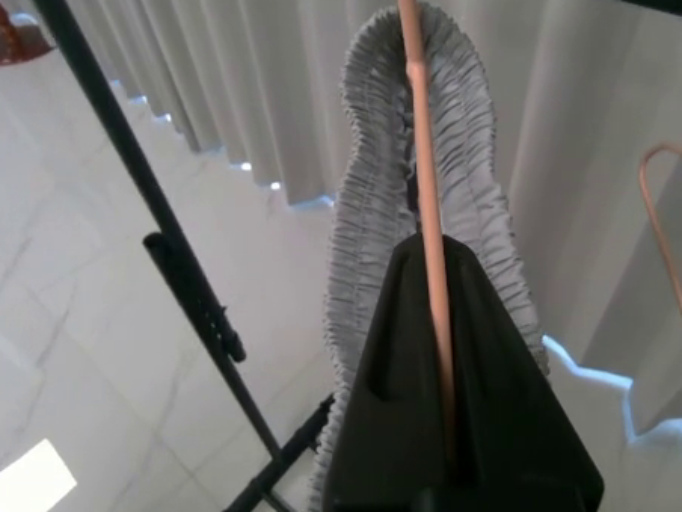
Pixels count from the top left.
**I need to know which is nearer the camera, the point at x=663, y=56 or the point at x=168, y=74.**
point at x=663, y=56

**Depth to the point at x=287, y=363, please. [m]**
1.28

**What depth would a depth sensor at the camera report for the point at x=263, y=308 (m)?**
1.41

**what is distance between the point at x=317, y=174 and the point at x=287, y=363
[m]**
0.63

